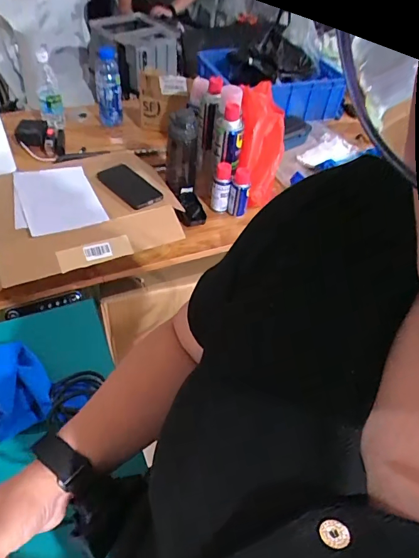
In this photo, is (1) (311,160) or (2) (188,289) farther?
(1) (311,160)

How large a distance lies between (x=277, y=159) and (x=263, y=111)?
116 millimetres

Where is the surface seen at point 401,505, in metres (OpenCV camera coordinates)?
(0.080, 0.095, 0.173)

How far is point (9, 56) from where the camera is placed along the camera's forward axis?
1.567 meters

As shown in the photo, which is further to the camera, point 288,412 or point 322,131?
point 322,131

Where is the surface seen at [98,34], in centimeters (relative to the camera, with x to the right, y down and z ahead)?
(-48.2, -106.1, 179.0)

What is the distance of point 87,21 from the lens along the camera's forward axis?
65.72 inches

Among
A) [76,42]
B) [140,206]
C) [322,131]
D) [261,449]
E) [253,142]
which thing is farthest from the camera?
[76,42]

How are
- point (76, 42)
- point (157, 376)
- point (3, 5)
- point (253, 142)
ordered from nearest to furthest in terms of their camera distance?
point (157, 376)
point (253, 142)
point (3, 5)
point (76, 42)

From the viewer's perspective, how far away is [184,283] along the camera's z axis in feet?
3.319

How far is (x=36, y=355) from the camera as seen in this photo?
2.228 feet

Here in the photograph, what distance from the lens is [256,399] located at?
1.214 ft

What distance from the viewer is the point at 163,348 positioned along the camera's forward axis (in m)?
0.420

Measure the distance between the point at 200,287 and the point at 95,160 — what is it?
705mm

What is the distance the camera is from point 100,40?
5.980 ft

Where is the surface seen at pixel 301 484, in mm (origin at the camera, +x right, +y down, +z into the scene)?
(77, 173, 347)

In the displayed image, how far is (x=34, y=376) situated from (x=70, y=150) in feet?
2.203

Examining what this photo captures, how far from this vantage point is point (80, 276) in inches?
32.73

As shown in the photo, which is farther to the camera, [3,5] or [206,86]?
[3,5]

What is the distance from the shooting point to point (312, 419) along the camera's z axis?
35.8cm

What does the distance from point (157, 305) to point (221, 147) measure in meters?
0.395

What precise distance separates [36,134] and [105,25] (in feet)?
3.248

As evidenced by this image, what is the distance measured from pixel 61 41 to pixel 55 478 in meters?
1.822
